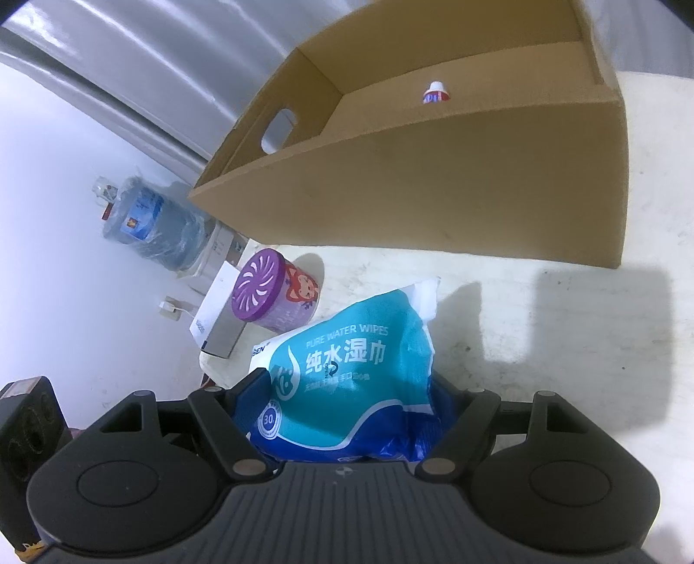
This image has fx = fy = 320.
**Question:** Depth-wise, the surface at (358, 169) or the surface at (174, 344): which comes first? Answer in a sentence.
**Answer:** The surface at (358, 169) is nearer.

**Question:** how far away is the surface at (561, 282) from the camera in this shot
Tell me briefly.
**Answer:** Roughly 16.0 centimeters from the viewpoint.

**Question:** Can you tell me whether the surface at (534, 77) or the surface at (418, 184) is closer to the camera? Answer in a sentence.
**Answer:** The nearer one is the surface at (418, 184).

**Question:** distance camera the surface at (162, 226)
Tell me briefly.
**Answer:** Approximately 97.4 centimeters.

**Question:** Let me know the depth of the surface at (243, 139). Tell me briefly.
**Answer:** Around 34.4 centimeters.

